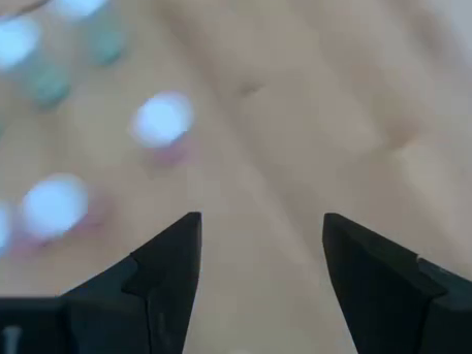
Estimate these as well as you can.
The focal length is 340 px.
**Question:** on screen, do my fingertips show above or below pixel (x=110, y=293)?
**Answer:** Above

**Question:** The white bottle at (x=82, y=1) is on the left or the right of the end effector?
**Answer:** left

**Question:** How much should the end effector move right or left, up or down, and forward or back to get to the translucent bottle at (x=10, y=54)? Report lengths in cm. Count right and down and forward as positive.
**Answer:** -12.8, -5.1, 8.7

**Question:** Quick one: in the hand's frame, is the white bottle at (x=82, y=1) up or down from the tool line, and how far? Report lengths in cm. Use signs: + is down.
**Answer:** -7.8

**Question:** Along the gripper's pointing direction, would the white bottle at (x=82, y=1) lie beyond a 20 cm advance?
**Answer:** No

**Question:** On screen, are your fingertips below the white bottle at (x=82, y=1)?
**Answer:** Yes

